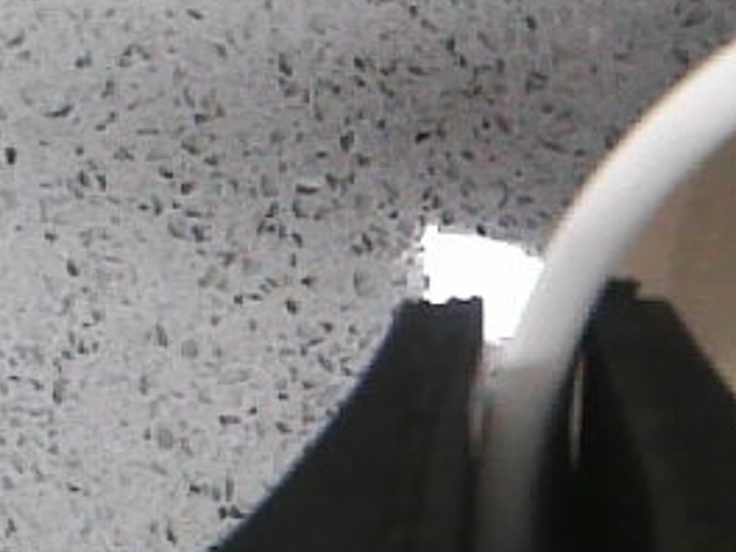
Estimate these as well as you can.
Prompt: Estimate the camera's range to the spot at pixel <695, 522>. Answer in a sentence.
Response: The z-distance from the camera to the spot at pixel <695, 522> is 3.2 in.

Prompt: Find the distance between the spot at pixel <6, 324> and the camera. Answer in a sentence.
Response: Looking through the camera, the spot at pixel <6, 324> is about 8.6 in away.

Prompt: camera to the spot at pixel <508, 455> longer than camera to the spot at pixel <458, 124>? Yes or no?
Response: no

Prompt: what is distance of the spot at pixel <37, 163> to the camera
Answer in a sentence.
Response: Relative to the camera, the spot at pixel <37, 163> sits at a depth of 8.4 in.

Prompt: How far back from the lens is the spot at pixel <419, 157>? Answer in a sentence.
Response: The range from the camera to the spot at pixel <419, 157> is 7.6 in.

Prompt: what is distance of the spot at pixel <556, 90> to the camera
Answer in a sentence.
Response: Measured from the camera, the spot at pixel <556, 90> is 7.3 in away.

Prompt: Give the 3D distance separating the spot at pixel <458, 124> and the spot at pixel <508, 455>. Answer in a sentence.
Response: Measured point to point, the spot at pixel <458, 124> and the spot at pixel <508, 455> are 3.6 in apart.

